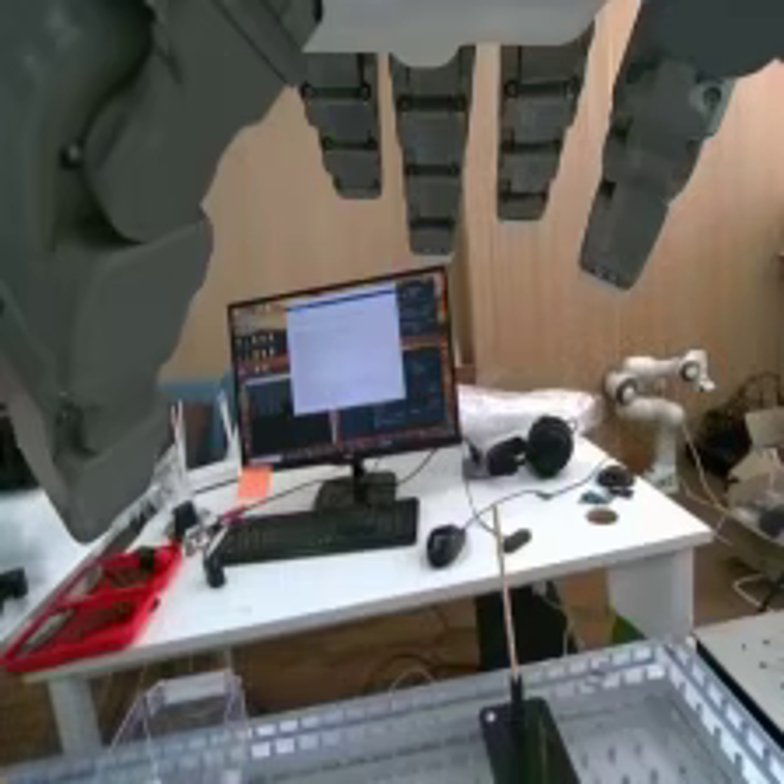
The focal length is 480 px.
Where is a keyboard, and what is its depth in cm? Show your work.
Position in the image: (358, 530)
Edge pixels: (217, 543), (415, 522)
Size in pixels = sqrt((415 - 217)^2 + (543 - 522)^2) = 199 px
Actual size: about 43.9 cm
Distance from the camera = focal length * actual size / size in pixels = 480 * 43.9 / 199 = 105.9 cm
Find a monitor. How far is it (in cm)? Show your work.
Position in the image: (351, 372)
Edge pixels: (239, 388), (451, 366)
Size in pixels = sqrt((451 - 239)^2 + (388 - 366)^2) = 213 px
Actual size: about 52.0 cm
Distance from the camera = focal length * actual size / size in pixels = 480 * 52.0 / 213 = 117.2 cm
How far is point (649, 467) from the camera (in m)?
2.920
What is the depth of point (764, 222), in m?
2.836
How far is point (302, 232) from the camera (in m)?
2.745
